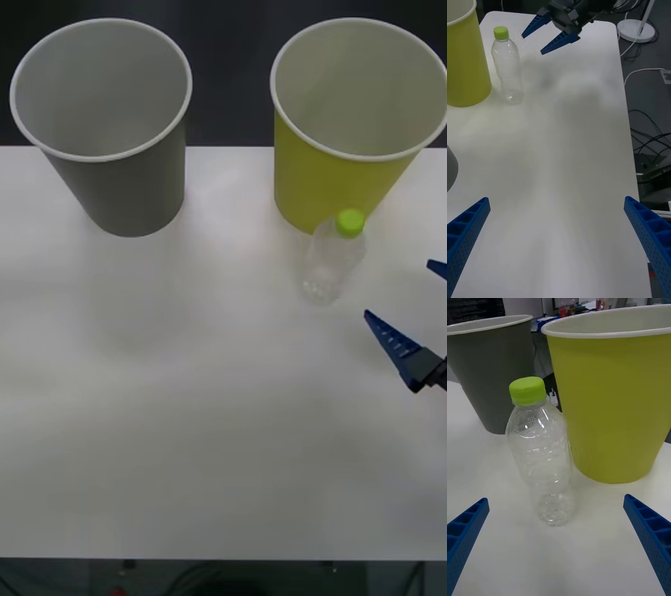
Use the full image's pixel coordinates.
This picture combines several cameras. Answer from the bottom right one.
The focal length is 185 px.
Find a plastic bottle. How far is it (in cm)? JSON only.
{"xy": [543, 456], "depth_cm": 17.6}
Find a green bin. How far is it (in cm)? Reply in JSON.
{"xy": [615, 404], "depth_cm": 20.4}
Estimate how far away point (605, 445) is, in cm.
25.5
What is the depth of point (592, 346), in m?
0.168
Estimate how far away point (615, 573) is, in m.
0.216
